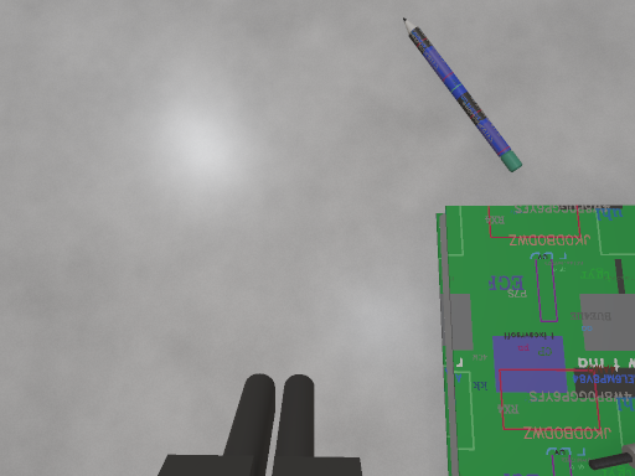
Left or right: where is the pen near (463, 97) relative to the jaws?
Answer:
right
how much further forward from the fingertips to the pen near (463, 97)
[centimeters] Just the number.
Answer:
10.2
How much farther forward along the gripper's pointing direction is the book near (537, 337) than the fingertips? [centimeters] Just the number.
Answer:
4.6
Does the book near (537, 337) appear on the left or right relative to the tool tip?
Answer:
right
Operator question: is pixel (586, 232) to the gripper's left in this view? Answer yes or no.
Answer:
no
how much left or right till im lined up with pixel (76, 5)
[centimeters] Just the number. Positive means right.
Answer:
-13.3
